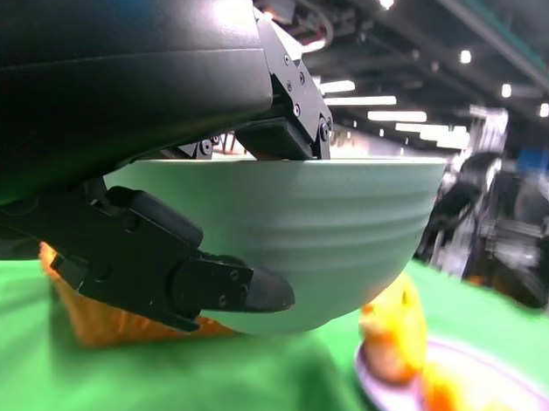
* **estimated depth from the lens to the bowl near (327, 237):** 159 mm
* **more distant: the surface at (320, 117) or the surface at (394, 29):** The surface at (394, 29)
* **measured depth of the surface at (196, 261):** 114 mm
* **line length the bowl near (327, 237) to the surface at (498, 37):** 5219 mm
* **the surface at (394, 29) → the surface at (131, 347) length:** 5199 mm
